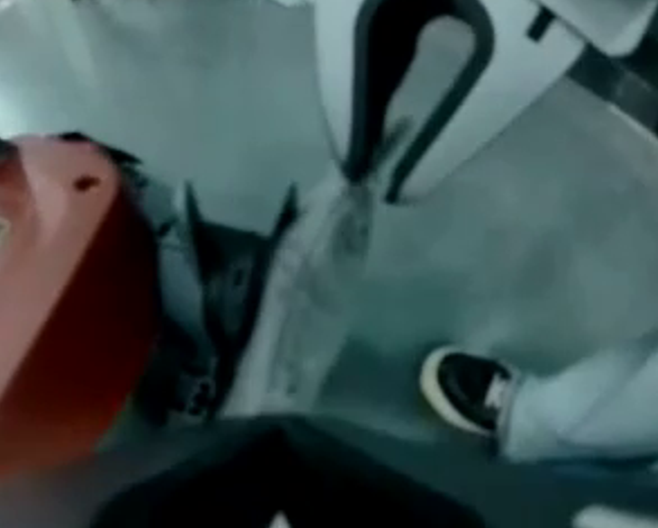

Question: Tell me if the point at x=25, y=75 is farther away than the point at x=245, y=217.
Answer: Yes

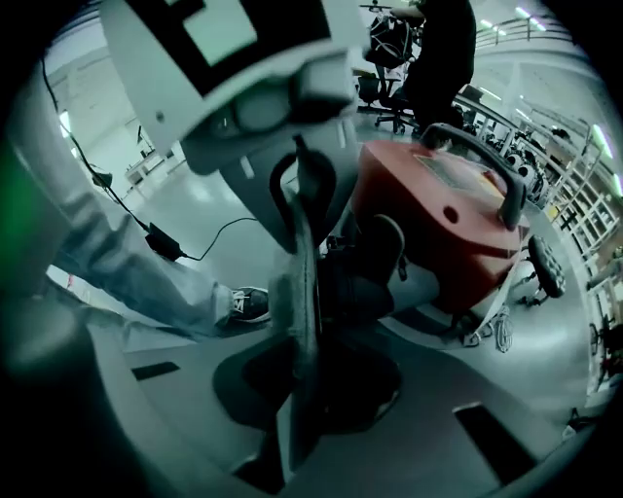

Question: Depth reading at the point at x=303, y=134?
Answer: 9.1 centimeters

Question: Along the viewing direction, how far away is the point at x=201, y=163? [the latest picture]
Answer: 7.9 centimeters

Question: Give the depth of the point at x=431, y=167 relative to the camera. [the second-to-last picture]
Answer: 12.7 centimeters

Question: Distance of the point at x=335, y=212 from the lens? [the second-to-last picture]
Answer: 14.0 centimeters

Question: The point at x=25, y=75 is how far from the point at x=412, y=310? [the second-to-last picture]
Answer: 146.9 centimeters

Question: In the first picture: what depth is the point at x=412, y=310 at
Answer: 56.7 centimeters

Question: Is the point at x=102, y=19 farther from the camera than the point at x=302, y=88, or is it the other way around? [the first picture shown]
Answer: The point at x=102, y=19

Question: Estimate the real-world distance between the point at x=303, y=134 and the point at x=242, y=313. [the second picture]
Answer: 47.3 centimeters

